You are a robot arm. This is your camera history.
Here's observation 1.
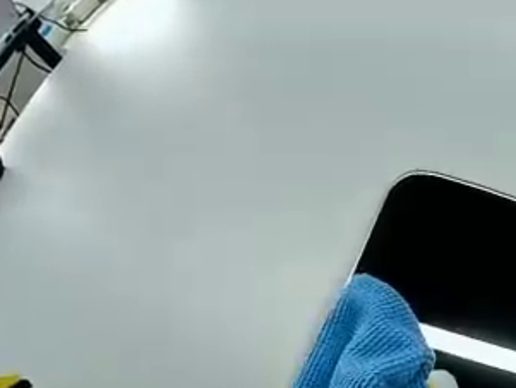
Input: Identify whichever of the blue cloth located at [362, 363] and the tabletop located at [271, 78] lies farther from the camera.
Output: The tabletop
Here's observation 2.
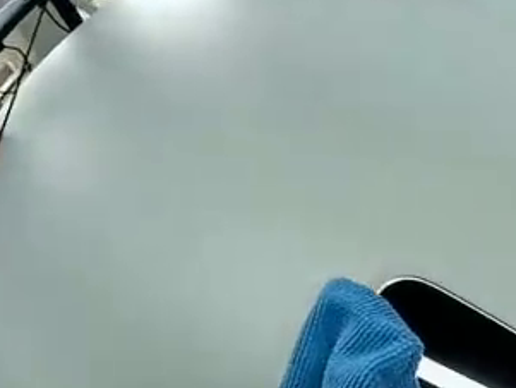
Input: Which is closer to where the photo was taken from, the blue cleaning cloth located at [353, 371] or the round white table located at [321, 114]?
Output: The blue cleaning cloth
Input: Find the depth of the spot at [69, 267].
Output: 199 mm
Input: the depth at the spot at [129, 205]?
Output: 207 mm
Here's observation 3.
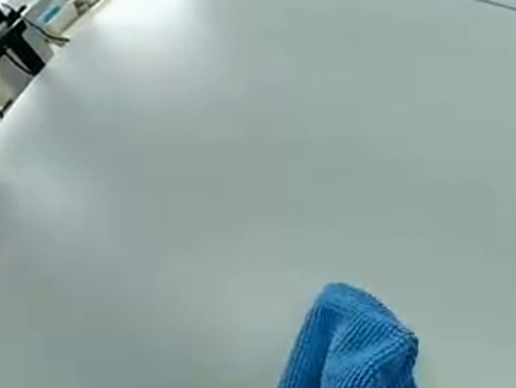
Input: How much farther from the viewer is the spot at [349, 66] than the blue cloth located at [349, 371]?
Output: 144 mm
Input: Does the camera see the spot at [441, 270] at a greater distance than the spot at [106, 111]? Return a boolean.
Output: False
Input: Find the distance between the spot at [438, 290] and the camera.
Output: 135 mm
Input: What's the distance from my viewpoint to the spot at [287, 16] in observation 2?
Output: 275 mm
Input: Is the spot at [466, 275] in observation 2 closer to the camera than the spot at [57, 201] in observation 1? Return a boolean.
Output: True
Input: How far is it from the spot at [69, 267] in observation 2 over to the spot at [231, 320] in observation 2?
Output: 118 mm
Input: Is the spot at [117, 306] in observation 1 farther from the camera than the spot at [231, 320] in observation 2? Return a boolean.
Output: True
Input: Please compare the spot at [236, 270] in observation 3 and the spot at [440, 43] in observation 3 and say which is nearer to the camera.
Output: The spot at [236, 270] in observation 3
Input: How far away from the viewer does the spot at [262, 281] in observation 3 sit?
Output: 165 mm
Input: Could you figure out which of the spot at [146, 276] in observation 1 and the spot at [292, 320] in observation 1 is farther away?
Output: The spot at [146, 276] in observation 1
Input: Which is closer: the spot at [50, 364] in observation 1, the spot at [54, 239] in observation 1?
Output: The spot at [50, 364] in observation 1
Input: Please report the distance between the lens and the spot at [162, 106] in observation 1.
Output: 273 mm
